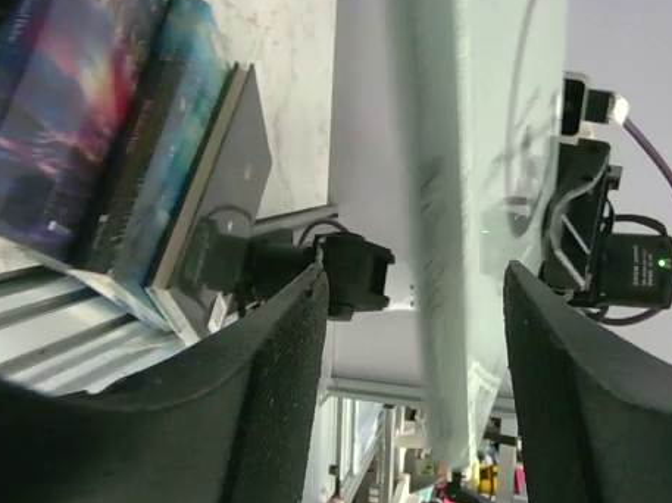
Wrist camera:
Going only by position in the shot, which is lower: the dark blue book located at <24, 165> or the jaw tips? The jaw tips
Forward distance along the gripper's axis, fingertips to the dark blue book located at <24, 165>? Approx. 10.8 cm
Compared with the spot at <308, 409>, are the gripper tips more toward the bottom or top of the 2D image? Top
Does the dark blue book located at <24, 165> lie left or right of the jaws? Left
